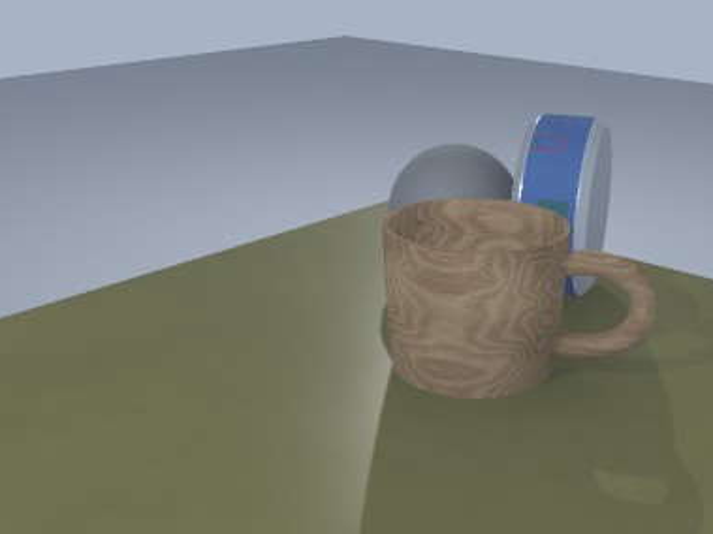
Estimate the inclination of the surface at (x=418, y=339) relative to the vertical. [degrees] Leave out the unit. 5
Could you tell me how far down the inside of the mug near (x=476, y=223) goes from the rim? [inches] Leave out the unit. 2
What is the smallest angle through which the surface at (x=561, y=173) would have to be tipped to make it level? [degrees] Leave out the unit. 55
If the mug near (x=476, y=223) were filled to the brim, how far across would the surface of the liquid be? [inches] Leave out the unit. 3
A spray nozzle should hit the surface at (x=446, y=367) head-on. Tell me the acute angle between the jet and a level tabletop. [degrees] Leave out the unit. 6
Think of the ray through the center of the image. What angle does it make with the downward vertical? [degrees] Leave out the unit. 70
